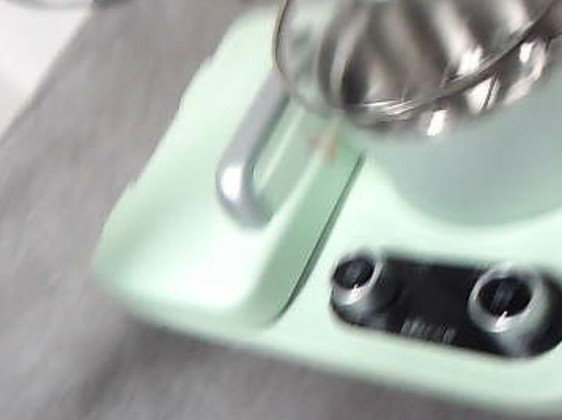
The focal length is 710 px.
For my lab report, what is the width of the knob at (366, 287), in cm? about 3.5cm
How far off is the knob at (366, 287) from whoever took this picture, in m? about 0.364m
